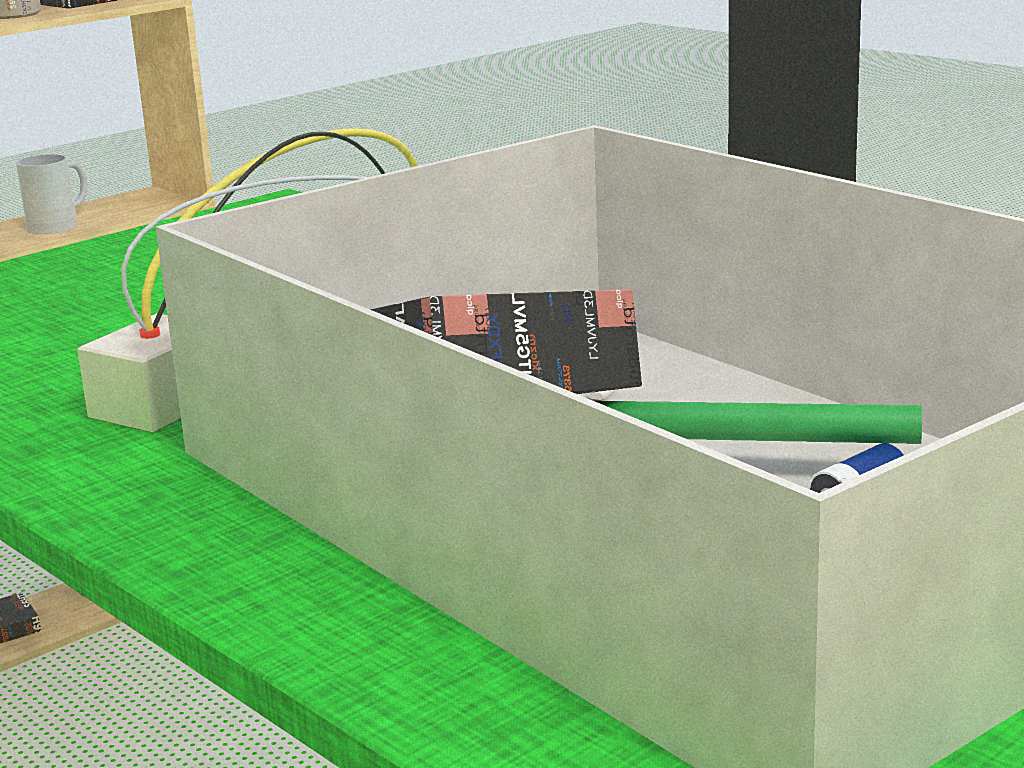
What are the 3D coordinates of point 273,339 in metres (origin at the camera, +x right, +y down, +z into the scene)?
(-0.150, -0.028, 1.023)

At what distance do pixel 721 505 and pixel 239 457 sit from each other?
476 millimetres

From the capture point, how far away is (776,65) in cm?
331.7

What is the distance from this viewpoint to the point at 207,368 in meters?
1.112

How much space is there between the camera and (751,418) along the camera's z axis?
1063mm

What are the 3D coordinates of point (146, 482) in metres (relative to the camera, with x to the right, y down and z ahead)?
(-0.255, 0.069, 1.134)

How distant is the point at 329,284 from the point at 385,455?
294mm

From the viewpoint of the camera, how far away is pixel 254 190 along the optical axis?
15.703ft

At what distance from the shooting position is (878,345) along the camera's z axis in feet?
3.786

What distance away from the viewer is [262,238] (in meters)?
1.166

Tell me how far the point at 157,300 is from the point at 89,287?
0.090m

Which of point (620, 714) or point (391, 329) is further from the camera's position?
point (391, 329)

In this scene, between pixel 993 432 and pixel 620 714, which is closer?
pixel 993 432

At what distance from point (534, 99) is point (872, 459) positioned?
16.046 ft

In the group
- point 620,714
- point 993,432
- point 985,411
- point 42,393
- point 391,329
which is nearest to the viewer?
point 993,432

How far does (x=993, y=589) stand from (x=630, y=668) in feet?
0.590

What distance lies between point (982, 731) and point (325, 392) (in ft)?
1.395

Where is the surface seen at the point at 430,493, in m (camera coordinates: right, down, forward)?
(-0.046, 0.062, 0.921)

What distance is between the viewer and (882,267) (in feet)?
3.714

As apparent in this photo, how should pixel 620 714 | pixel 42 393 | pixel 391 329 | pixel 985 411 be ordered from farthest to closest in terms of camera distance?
pixel 42 393 → pixel 985 411 → pixel 391 329 → pixel 620 714

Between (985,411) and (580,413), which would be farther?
(985,411)

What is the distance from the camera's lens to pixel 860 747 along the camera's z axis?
0.741 metres

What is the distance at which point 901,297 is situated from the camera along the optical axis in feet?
3.693
